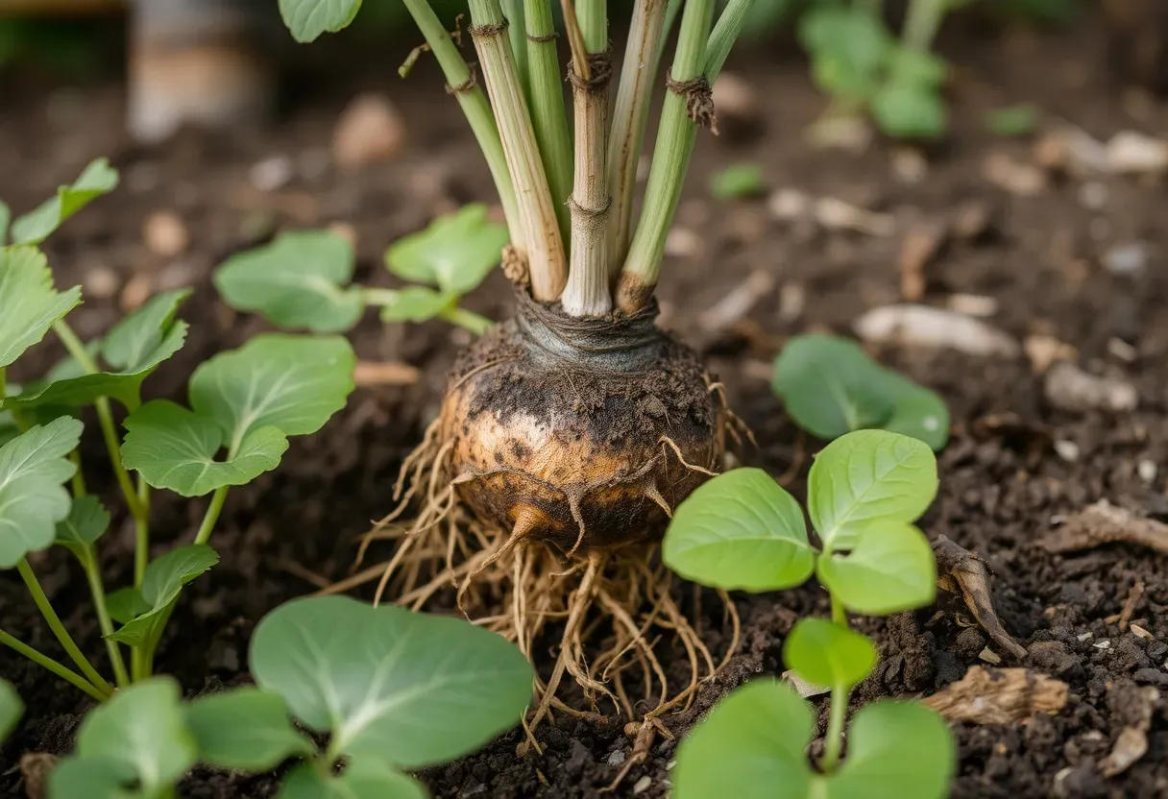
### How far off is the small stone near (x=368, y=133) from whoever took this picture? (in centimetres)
60.5

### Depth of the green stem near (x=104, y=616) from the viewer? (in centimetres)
36.2

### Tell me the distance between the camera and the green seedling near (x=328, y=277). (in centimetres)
43.6

